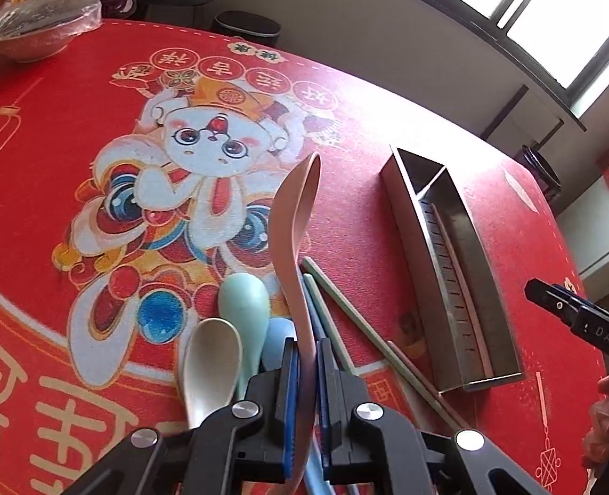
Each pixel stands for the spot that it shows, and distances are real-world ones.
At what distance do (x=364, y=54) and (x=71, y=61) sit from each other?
1106mm

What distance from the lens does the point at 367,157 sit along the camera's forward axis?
1.325 feet

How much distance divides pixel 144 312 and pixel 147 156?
15.7 cm

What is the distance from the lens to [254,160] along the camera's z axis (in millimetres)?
327

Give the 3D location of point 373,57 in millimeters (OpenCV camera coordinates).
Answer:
(274, -767, 1143)

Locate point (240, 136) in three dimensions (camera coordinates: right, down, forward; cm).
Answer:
(-7.0, -12.1, 34.0)

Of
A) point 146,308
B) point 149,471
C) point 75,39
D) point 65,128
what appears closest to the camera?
point 149,471

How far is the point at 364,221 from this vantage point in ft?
1.096

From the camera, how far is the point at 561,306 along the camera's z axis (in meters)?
0.184

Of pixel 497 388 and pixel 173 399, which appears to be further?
pixel 497 388

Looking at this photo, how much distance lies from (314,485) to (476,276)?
0.881 feet

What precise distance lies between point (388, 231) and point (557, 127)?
1.669 m

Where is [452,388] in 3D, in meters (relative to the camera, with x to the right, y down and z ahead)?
(0.121, 0.114, 0.231)

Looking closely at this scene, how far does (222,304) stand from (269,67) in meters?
0.406

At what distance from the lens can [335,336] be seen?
0.240 meters

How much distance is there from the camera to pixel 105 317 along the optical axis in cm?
19.0

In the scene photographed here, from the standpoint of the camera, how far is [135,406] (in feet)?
0.548

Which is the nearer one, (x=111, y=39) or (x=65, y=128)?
(x=65, y=128)

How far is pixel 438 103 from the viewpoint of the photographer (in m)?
1.292

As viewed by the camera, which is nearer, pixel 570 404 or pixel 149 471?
pixel 149 471

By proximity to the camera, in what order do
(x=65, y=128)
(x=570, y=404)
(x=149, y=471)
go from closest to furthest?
(x=149, y=471), (x=65, y=128), (x=570, y=404)

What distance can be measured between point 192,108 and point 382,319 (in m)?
0.306

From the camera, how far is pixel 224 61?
431mm
